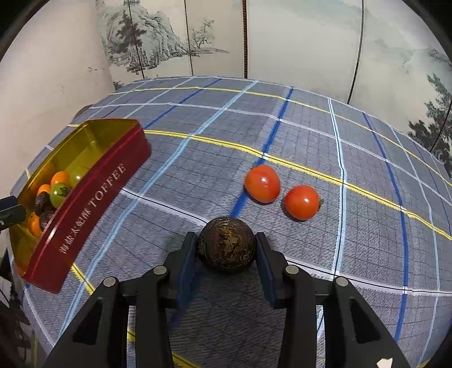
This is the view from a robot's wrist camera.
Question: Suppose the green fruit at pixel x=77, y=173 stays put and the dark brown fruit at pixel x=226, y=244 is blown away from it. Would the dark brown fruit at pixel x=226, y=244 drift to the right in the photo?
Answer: yes

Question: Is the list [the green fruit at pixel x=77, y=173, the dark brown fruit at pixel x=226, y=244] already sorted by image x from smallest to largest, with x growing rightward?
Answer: yes

